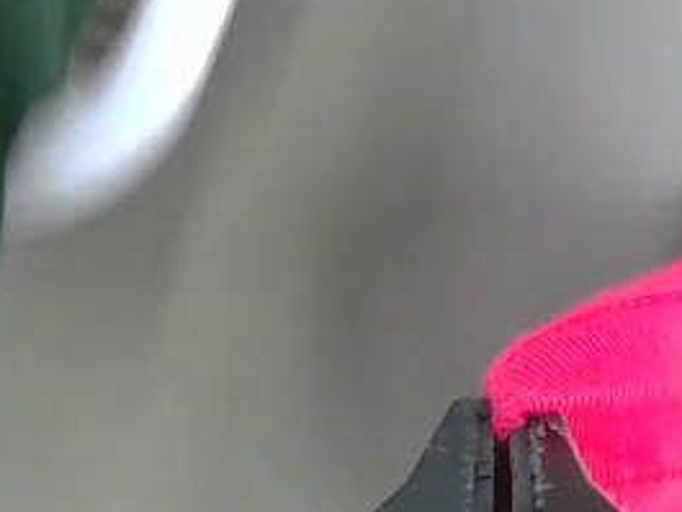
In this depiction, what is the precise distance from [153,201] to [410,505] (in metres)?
0.189

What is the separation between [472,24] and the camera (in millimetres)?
277

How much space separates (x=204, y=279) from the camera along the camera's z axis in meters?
0.274

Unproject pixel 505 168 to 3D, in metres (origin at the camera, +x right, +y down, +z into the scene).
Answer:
(0.045, -0.024, 0.272)

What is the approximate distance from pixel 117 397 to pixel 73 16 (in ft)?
0.405

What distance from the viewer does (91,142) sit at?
17.2cm

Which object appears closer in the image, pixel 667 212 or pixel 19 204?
pixel 19 204

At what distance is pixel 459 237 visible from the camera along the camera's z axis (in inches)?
10.66

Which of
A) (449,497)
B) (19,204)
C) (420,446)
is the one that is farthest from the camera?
(420,446)

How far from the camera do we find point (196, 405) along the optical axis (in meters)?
0.270

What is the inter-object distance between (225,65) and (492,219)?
8.3 cm

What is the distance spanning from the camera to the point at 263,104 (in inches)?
10.94

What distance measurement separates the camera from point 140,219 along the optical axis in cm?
27.6

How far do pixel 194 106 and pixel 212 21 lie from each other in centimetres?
10.6

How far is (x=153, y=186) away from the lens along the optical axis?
0.277 metres

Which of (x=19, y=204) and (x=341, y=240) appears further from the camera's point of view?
(x=341, y=240)

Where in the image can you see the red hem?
[629, 410]

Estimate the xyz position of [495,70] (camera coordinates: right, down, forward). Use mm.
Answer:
(43, -51, 275)
